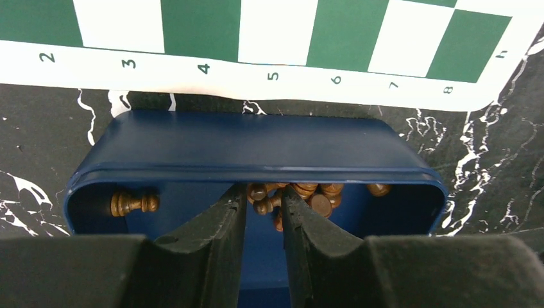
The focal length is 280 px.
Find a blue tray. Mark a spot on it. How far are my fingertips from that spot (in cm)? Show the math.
Where the fingertips would meet: at (262, 189), depth ~ 14.9 cm
Blue tray: at (180, 154), depth ~ 12.3 cm
Ahead = object depth - fingertip depth = 12.3 - 14.9 = -2.6 cm
Right of the fingertips ~ -3.6 cm
Down from the fingertips ~ -1.9 cm
Distance = sqrt(ahead**2 + right**2 + down**2) = sqrt((-2.6)**2 + (-3.6)**2 + (-1.9)**2) = 4.8 cm
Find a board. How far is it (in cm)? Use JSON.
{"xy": [416, 54], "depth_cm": 15.5}
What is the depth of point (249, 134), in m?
0.144
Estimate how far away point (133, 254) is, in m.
0.033
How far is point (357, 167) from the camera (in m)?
0.129
